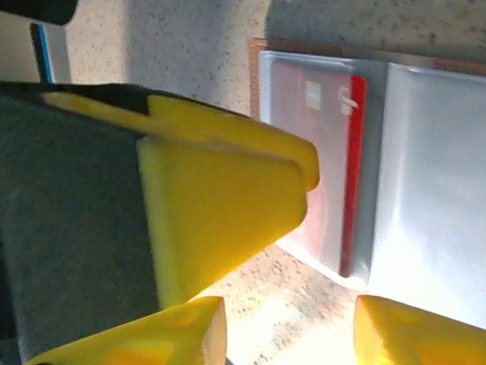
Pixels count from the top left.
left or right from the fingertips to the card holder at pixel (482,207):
right
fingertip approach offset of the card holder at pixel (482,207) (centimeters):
4.3
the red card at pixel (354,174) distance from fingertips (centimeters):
8.4
